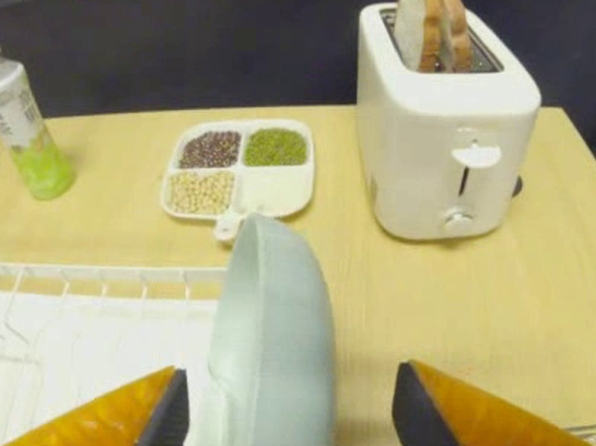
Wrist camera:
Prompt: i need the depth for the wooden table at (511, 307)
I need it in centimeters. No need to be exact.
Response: 37 centimeters

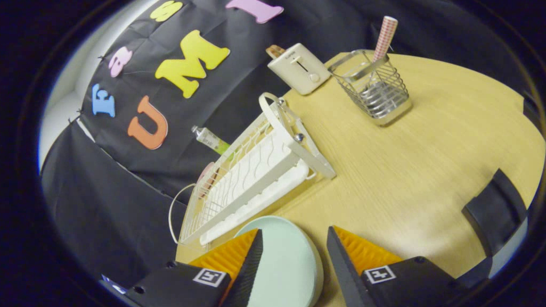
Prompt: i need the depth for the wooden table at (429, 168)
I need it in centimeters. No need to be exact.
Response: 12 centimeters

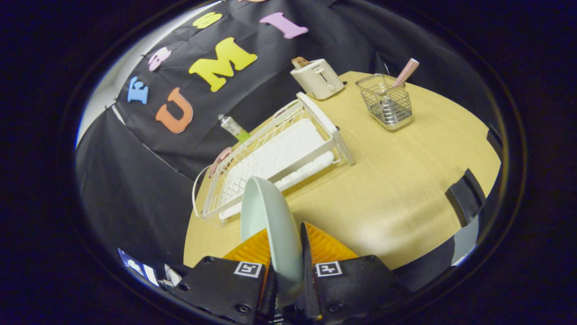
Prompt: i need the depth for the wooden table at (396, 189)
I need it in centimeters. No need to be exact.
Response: 16 centimeters

